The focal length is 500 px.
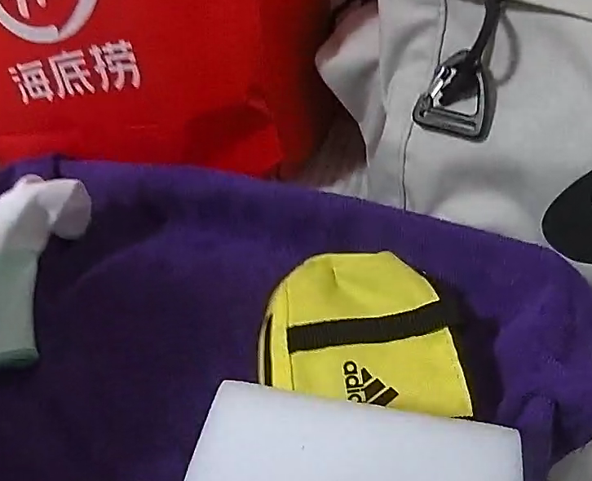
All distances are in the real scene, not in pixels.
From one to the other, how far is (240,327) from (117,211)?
0.110 metres

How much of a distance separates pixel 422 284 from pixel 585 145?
87mm

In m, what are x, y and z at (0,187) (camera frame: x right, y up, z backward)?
(-0.193, 0.046, -0.290)

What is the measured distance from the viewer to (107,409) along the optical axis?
0.194m

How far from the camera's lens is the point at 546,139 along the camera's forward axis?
18.0 centimetres

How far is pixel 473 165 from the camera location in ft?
0.653

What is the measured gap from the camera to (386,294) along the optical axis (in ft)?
0.606

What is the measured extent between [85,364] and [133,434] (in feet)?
0.154

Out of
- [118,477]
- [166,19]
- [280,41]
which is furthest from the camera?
[280,41]

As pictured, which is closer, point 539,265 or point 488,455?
point 488,455

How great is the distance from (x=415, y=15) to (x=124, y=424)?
0.217m

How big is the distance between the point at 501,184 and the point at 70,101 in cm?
23.2

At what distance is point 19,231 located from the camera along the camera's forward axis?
0.738ft

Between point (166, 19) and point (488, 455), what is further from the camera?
point (166, 19)

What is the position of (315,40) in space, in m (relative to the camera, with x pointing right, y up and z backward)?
(0.008, 0.117, -0.275)

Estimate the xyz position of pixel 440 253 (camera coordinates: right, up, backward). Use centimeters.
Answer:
(6.0, -0.4, -20.4)

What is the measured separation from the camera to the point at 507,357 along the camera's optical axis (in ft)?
0.549

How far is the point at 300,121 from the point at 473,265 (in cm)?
13.1

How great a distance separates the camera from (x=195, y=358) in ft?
0.681

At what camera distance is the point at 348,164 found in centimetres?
30.7

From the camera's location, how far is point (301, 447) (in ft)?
0.354

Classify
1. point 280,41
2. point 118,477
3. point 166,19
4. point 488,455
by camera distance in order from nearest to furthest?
point 488,455 < point 118,477 < point 166,19 < point 280,41

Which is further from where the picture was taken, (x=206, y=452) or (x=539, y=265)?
(x=539, y=265)
